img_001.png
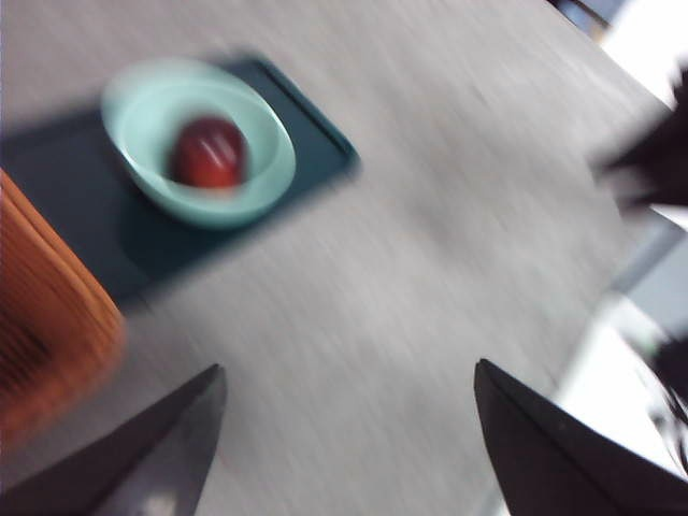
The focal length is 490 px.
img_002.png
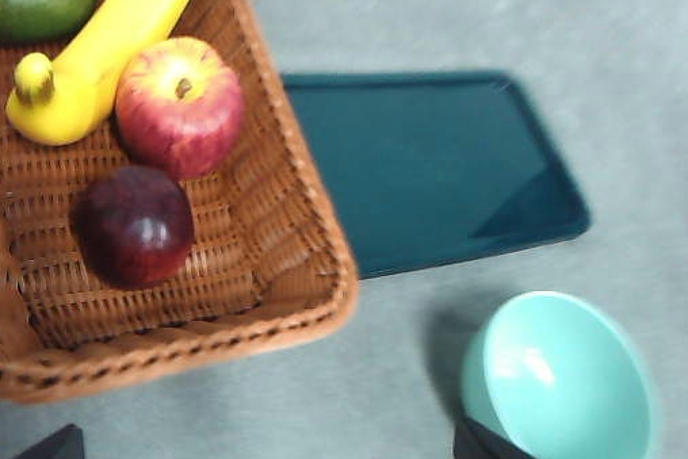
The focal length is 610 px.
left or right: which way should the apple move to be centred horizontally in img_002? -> right
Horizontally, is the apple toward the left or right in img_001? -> left
